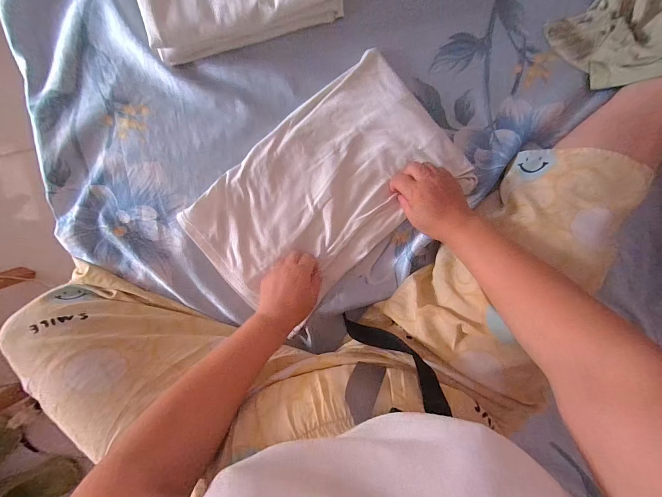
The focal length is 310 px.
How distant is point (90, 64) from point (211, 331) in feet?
1.393

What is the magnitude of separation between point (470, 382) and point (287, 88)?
47.1 cm

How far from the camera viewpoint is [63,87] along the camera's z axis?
44.7 centimetres

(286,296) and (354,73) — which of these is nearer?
(286,296)

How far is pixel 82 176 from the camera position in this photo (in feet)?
1.511

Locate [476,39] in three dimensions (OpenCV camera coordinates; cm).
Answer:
(22.2, -31.8, 47.1)

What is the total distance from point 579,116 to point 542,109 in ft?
0.180

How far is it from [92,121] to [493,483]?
61.8cm

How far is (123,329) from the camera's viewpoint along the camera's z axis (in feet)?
1.382

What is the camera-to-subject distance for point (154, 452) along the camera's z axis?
0.826 ft

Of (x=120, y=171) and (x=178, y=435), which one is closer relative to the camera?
(x=178, y=435)

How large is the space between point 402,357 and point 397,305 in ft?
0.246

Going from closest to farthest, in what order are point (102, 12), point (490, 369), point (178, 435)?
point (178, 435) → point (490, 369) → point (102, 12)

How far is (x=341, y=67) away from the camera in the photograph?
461 millimetres

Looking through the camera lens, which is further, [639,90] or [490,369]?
[639,90]

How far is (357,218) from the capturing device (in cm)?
47.2

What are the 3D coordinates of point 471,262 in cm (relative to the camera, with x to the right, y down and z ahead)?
(17.1, 1.7, 37.4)

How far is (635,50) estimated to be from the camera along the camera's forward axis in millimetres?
430

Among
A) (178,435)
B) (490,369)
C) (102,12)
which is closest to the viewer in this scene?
(178,435)

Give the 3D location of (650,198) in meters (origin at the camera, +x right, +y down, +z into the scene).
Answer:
(0.507, -0.080, 0.491)

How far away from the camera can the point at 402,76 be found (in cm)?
47.2

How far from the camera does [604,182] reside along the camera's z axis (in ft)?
1.307

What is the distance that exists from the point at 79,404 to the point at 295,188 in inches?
15.23
